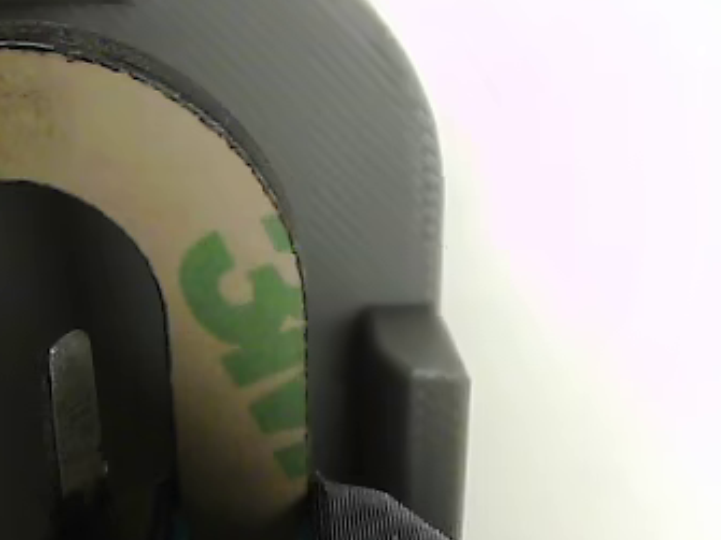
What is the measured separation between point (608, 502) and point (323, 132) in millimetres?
105

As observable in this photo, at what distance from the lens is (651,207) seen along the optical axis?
227mm

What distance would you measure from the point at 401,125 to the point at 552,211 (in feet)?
0.223

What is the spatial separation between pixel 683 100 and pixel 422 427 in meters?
0.093

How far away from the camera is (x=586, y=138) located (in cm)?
22.3

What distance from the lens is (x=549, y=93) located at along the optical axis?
22.0 centimetres

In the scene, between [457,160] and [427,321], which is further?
[457,160]

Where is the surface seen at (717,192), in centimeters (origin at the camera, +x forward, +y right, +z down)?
(22.7, 5.6, -1.2)

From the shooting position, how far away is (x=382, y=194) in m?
0.164

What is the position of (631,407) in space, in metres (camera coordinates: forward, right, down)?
(0.235, 0.044, 0.022)

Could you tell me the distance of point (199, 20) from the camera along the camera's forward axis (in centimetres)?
15.6

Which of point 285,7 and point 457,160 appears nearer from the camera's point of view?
point 285,7

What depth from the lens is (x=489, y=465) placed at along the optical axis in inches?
9.28

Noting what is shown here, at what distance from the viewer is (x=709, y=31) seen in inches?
8.65

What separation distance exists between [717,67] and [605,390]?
0.054 metres

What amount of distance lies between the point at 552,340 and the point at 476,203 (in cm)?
2.5

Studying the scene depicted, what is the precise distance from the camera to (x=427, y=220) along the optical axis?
166mm

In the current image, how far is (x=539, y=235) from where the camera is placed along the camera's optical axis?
22.6 centimetres

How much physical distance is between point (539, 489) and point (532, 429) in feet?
0.035

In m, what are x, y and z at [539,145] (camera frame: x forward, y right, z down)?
(0.222, 0.027, -0.019)
